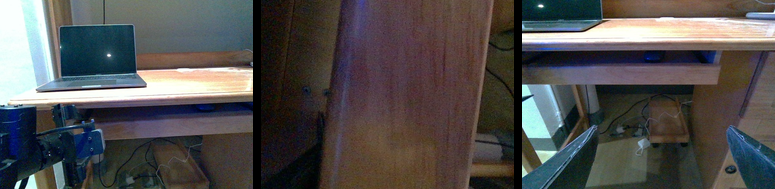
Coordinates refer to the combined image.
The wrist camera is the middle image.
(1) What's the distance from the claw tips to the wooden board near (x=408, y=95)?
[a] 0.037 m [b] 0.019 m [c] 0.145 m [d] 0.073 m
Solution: a
